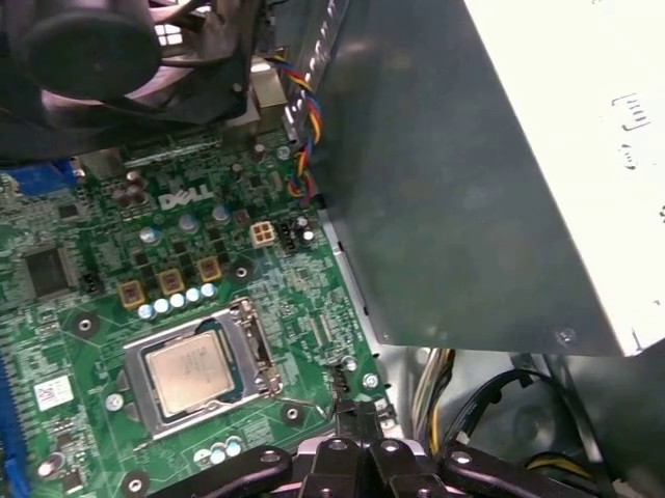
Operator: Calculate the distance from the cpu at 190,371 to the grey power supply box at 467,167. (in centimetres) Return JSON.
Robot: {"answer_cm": 15.0}
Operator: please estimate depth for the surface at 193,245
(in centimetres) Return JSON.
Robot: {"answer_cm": 20.7}
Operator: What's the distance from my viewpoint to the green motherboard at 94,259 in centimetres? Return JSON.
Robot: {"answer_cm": 19.4}
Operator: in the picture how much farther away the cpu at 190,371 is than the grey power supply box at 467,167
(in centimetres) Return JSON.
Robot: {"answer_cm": 7.5}
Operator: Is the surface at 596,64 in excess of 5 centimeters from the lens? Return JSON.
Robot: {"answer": true}
